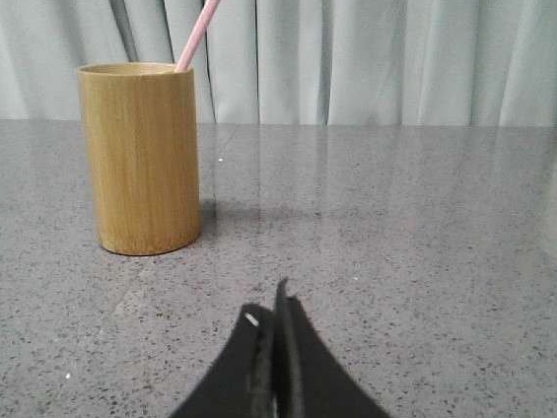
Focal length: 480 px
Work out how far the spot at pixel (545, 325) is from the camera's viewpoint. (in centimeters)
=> 28.2 cm
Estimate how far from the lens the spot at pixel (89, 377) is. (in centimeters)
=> 23.9 cm
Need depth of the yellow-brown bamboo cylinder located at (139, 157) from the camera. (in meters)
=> 0.327 m
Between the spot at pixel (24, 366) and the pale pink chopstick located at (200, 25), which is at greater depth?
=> the pale pink chopstick located at (200, 25)
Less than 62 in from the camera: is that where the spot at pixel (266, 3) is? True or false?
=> true
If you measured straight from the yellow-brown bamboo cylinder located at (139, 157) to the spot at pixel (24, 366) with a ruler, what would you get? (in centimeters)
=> 14.5 cm
